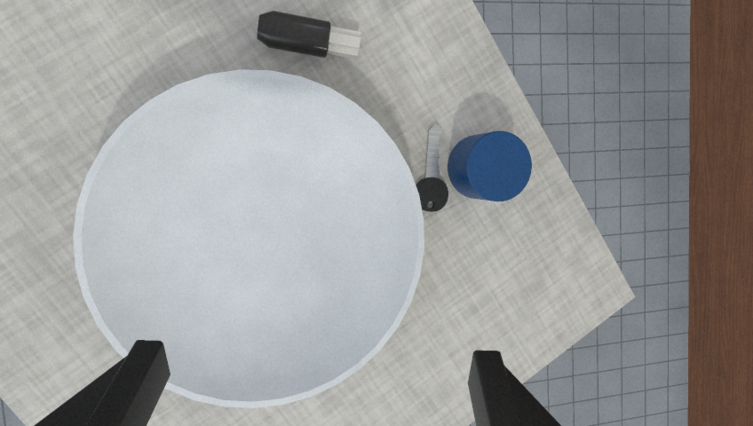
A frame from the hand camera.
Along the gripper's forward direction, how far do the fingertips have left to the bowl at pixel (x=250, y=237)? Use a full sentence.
The bowl at pixel (x=250, y=237) lies ahead of the gripper tips, along the gripper axis, by 12.4 centimeters.
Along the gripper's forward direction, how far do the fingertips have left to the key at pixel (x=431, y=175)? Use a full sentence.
The key at pixel (x=431, y=175) lies ahead of the gripper tips, along the gripper axis, by 15.6 centimeters.
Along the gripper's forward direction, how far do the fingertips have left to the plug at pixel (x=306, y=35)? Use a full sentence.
The plug at pixel (x=306, y=35) lies ahead of the gripper tips, along the gripper axis, by 16.3 centimeters.
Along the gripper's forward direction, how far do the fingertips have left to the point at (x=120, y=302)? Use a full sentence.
The point at (x=120, y=302) lies ahead of the gripper tips, along the gripper axis, by 8.8 centimeters.
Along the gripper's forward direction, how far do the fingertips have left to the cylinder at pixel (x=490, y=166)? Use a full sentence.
The cylinder at pixel (x=490, y=166) lies ahead of the gripper tips, along the gripper axis, by 14.0 centimeters.
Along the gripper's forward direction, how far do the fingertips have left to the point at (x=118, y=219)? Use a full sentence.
The point at (x=118, y=219) lies ahead of the gripper tips, along the gripper axis, by 10.6 centimeters.
